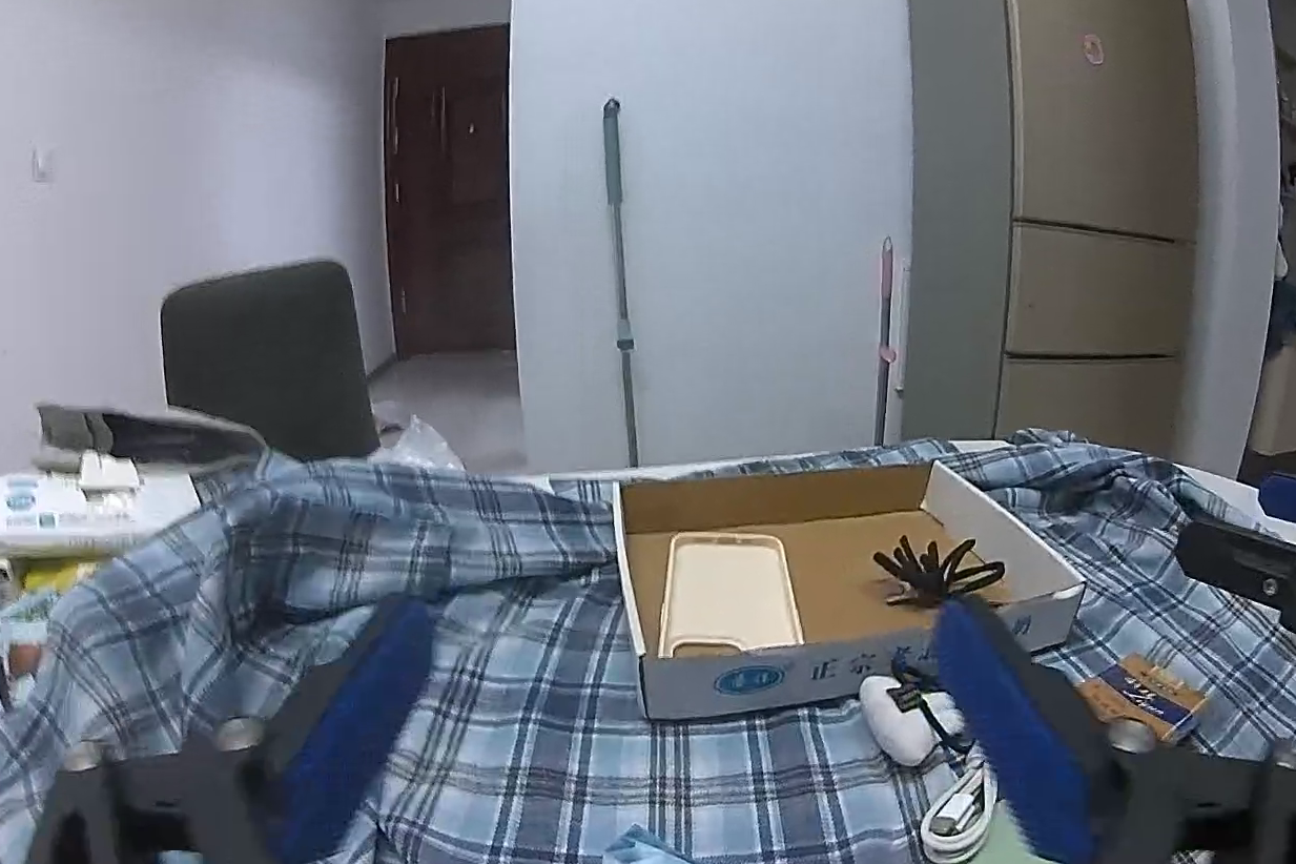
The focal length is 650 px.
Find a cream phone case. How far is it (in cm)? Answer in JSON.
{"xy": [728, 590], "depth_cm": 37.2}
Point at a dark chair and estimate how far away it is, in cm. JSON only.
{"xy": [265, 360], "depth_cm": 87.9}
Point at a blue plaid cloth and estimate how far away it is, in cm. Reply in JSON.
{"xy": [498, 673], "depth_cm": 30.4}
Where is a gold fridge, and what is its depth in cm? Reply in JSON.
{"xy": [1075, 149], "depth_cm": 96.0}
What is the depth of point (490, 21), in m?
3.399
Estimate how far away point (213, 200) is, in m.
1.816
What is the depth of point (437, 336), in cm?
401.4
